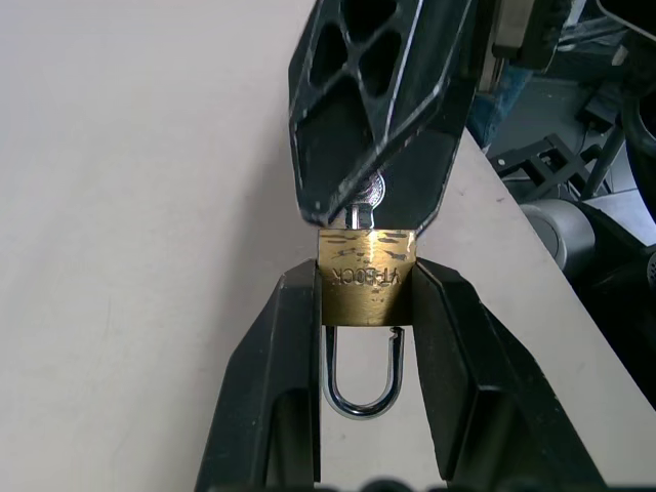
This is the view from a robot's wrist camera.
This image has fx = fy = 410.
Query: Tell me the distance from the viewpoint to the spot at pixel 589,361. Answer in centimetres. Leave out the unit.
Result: 19.7
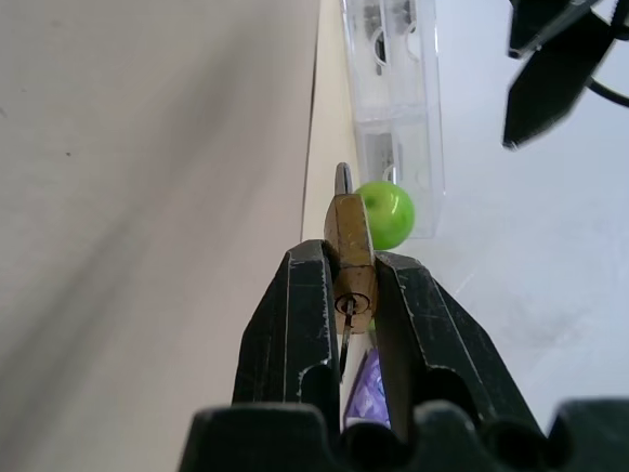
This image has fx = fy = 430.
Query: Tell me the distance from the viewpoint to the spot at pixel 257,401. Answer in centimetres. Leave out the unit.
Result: 6.0
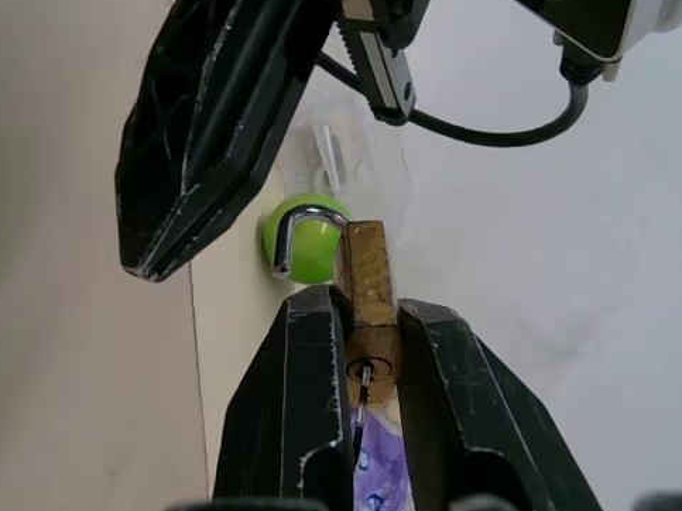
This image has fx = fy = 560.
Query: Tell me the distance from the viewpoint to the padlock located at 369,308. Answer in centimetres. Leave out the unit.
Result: 9.6
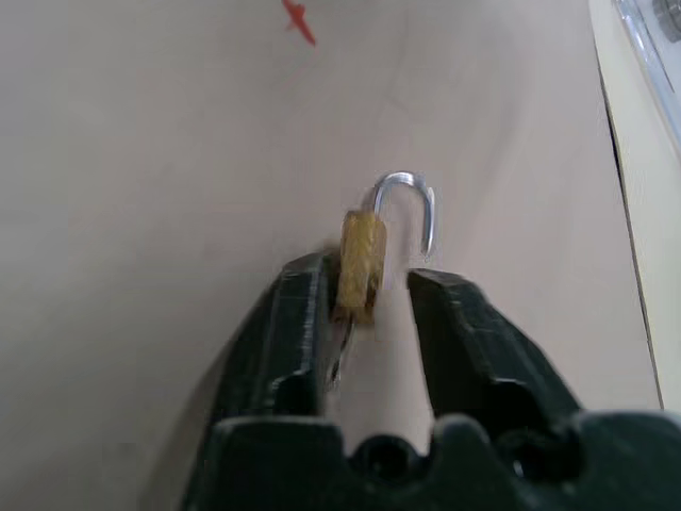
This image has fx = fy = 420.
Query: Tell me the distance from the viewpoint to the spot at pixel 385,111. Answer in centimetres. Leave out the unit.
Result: 13.5
